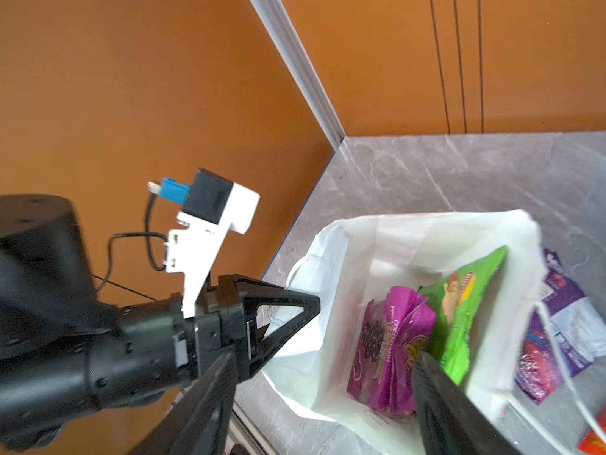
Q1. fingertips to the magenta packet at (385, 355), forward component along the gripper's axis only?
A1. It's 130 mm.

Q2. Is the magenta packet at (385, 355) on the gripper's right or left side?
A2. Hmm, right.

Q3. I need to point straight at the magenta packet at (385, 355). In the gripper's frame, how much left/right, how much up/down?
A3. It's 73 mm right and 168 mm down in the gripper's frame.

